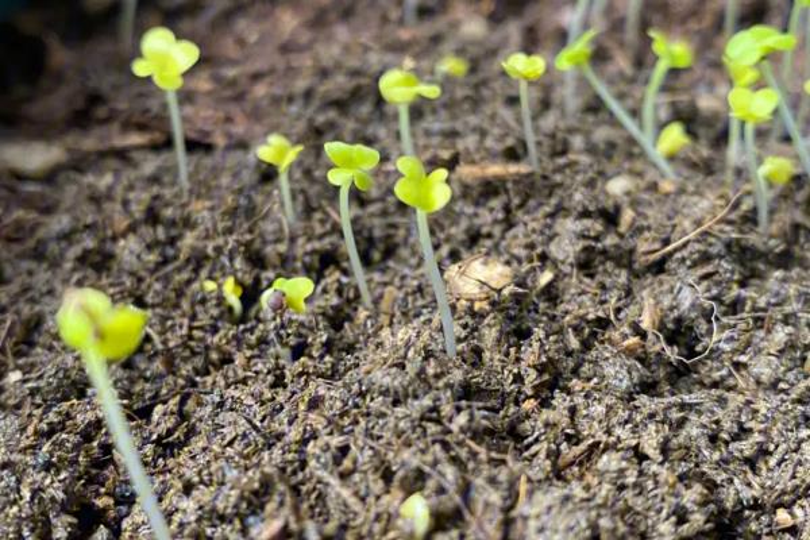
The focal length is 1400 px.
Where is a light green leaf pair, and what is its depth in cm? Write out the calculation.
Position in the image: (100, 324)
Endpoints: (60, 309), (141, 339)
Size in pixels = √((141 - 60)² + (339 - 309)²) = 86 px
Physical size ≈ 1.2 cm
Distance = focal length × physical size / size in pixels = 1400 × 1.2 / 86 = 19.5 cm
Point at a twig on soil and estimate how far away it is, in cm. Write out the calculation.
Position in the image: (691, 234)
Endpoints: (643, 265), (743, 192)
Size in pixels = √((743 - 643)² + (265 - 192)²) = 124 px
Physical size ≈ 2.3 cm
Distance = focal length × physical size / size in pixels = 1400 × 2.3 / 124 = 26.0 cm
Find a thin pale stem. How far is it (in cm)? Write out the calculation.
Position in the image: (436, 282)
Endpoints: (419, 209), (454, 357)
Size in pixels = √((454 - 419)² + (357 - 209)²) = 152 px
Physical size ≈ 2.4 cm
Distance = focal length × physical size / size in pixels = 1400 × 2.4 / 152 = 22.1 cm
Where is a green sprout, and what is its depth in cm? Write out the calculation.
Position in the image: (424, 204)
Endpoints: (411, 155), (451, 355)
Size in pixels = √((451 - 411)² + (355 - 155)²) = 204 px
Physical size ≈ 3.2 cm
Distance = focal length × physical size / size in pixels = 1400 × 3.2 / 204 = 22.0 cm
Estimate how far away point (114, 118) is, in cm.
31.1
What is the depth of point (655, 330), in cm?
24.5
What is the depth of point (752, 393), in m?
0.238
